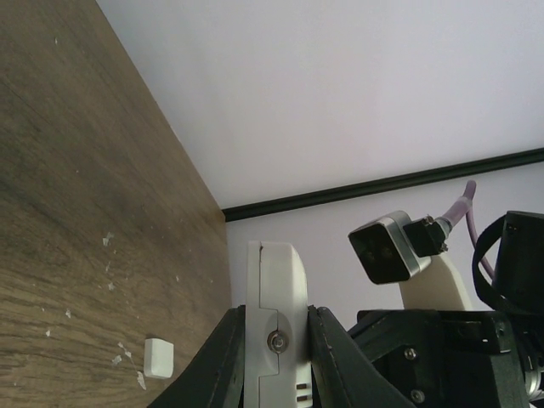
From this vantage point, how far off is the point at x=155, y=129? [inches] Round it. Maybe 20 in.
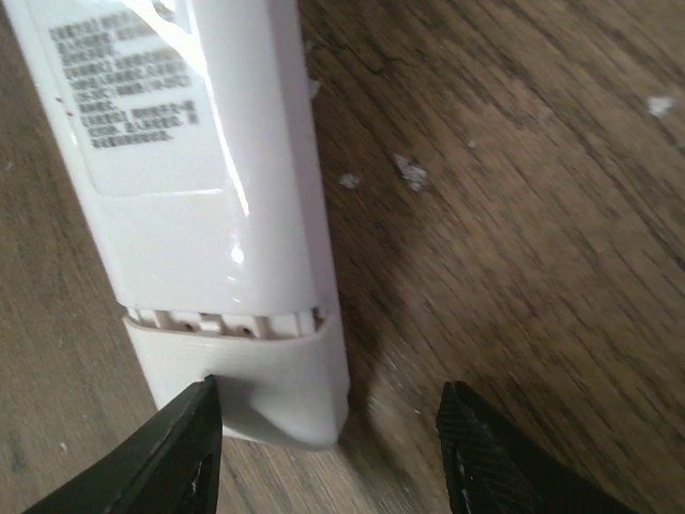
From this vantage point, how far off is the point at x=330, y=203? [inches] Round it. Maybe 4 in.
